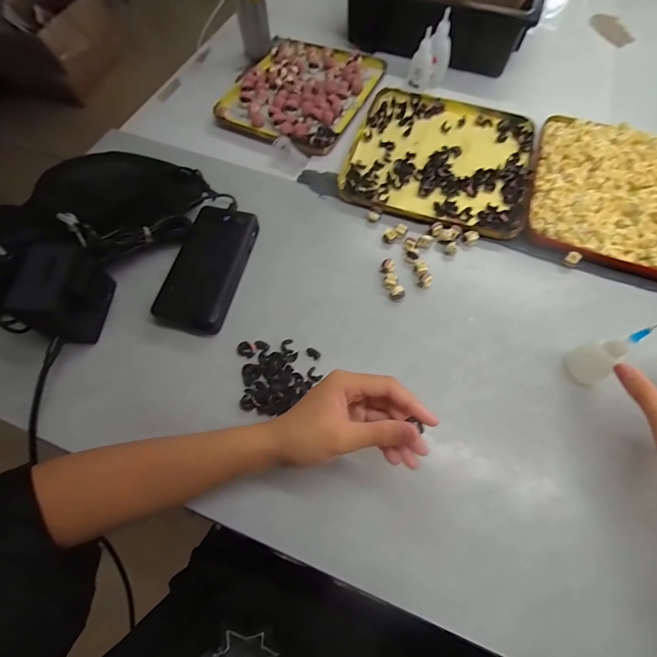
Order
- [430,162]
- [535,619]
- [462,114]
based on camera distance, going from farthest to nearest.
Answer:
[462,114]
[430,162]
[535,619]

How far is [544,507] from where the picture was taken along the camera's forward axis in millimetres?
303

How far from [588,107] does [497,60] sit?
0.647 ft

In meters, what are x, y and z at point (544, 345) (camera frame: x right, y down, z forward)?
(0.230, 0.019, 0.368)

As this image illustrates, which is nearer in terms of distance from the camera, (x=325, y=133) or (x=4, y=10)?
(x=325, y=133)

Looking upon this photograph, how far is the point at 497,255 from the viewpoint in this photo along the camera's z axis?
43.0cm

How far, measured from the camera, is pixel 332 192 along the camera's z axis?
472 millimetres

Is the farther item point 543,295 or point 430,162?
point 430,162

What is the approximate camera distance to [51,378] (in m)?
0.34

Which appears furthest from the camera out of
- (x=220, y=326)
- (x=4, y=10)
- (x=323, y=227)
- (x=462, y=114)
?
(x=4, y=10)

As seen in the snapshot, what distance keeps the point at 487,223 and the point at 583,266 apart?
11.9cm

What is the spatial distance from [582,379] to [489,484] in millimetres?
147

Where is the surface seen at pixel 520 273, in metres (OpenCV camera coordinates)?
(0.233, -0.066, 0.418)

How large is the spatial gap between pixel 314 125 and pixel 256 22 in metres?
0.21

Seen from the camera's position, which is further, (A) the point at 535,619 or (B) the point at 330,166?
(B) the point at 330,166

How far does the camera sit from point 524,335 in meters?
0.38

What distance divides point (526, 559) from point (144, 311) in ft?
1.40

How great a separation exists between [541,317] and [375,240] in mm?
209

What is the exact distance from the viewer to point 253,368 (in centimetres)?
35.3

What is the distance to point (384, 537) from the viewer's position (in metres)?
0.29

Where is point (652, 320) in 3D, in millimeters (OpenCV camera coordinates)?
(357, -9, 380)

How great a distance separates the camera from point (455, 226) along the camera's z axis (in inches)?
16.79

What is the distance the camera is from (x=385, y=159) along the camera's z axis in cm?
49.0
